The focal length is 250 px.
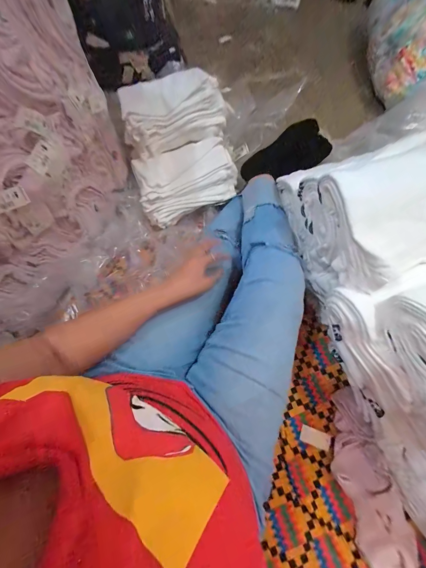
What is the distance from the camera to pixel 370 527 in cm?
43.8

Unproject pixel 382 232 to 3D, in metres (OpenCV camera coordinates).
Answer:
(0.253, -0.076, 0.375)

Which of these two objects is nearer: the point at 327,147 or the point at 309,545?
the point at 309,545

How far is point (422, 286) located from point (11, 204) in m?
0.654

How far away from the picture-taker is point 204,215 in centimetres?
67.0

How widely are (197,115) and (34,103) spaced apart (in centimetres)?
36.5

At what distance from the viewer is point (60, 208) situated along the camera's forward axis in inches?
20.65

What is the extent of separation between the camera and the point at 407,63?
776mm

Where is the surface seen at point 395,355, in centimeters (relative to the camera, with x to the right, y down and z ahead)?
(26.9, 10.6, 37.2)

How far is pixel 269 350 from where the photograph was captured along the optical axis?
411 millimetres

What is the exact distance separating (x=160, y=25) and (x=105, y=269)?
880mm

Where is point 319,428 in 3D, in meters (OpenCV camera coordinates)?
(0.217, 0.295, 0.514)

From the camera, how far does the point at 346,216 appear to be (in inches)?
14.75

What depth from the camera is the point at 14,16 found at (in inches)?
15.39

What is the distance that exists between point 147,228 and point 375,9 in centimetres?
121.9

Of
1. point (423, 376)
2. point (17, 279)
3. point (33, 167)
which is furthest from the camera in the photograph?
point (17, 279)

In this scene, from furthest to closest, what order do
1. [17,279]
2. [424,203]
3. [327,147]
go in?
[327,147]
[17,279]
[424,203]

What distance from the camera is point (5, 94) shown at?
1.286ft

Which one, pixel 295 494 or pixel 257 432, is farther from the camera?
pixel 295 494

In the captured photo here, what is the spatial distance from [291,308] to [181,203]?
1.300 feet

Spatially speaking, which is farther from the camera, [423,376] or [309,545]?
[309,545]

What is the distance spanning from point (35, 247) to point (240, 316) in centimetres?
43.6

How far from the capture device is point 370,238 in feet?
1.206
